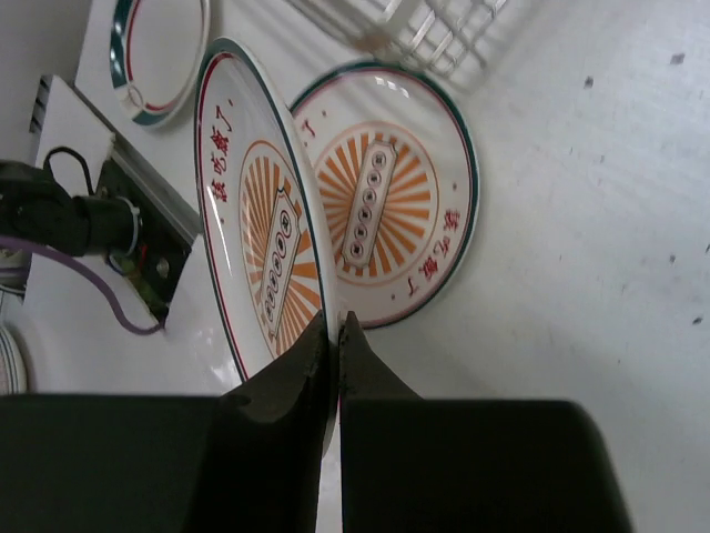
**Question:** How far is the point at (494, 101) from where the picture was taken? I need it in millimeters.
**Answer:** Somewhere near 252 mm.

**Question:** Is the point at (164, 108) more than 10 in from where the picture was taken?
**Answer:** Yes.

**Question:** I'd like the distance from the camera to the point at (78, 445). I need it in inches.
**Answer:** The point at (78, 445) sits about 1.3 in away.

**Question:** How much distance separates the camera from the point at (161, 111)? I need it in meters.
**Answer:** 0.439 m or so.

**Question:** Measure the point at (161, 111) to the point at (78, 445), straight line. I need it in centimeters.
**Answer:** approx 47.8 cm

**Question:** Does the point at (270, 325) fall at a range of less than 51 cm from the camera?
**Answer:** Yes.

